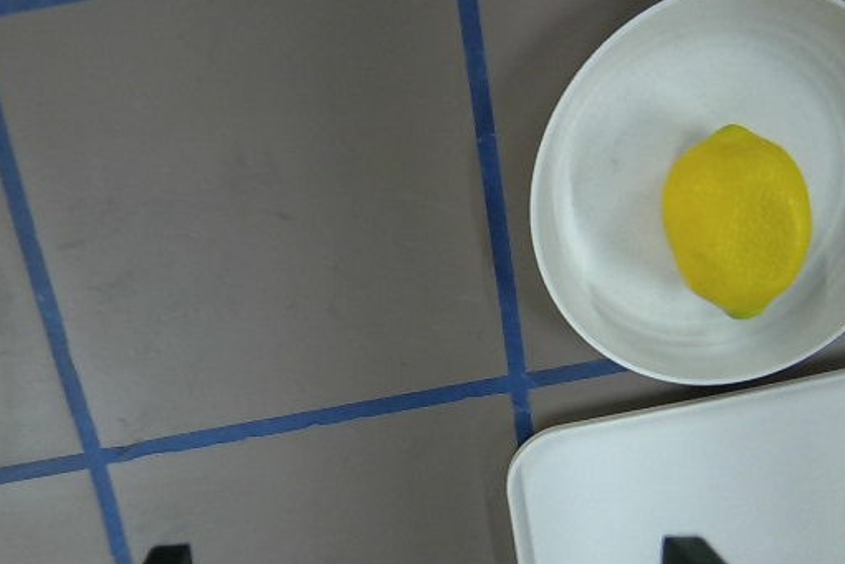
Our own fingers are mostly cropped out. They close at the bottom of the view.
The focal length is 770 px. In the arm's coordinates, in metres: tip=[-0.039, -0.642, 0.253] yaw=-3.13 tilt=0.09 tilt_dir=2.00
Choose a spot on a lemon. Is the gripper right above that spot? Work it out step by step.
Lemon: at (735, 191)
Where the gripper would land: (369, 295)
Gap right in the picture ~ 0.163 m
Gap up in the picture ~ 0.056 m
Picture right, in the arm's axes = (cos(yaw), sin(yaw)) = (cos(-3.13), sin(-3.13)) = (-1.000, -0.012)
Picture up, in the arm's axes = (-sin(yaw), cos(yaw)) = (0.012, -1.000)
Move = gap right * picture right + gap up * picture up = 0.163 * (-1.000, -0.012) + 0.056 * (0.012, -1.000) = (-0.162, -0.058) m
Target = tip + move = (-0.039, -0.642) + (-0.162, -0.058) = (-0.201, -0.700) m
Length of the move = sqrt((-0.162)**2 + (-0.058)**2) = 0.172 m
Lined up (within 0.02 m)? 0.172 >= 0.02, so no
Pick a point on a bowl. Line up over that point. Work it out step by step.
Bowl: at (779, 58)
Where the gripper would land: (369, 295)
Gap right in the picture ~ 0.206 m
Gap up in the picture ~ 0.118 m
Picture right, in the arm's axes = (cos(yaw), sin(yaw)) = (cos(-3.13), sin(-3.13)) = (-1.000, -0.012)
Picture up, in the arm's axes = (-sin(yaw), cos(yaw)) = (0.012, -1.000)
Move = gap right * picture right + gap up * picture up = 0.206 * (-1.000, -0.012) + 0.118 * (0.012, -1.000) = (-0.205, -0.120) m
Target = tip + move = (-0.039, -0.642) + (-0.205, -0.120) = (-0.244, -0.762) m
Length of the move = sqrt((-0.205)**2 + (-0.120)**2) = 0.238 m
Lined up before moving (within 0.02 m)? 0.238 >= 0.02, so no
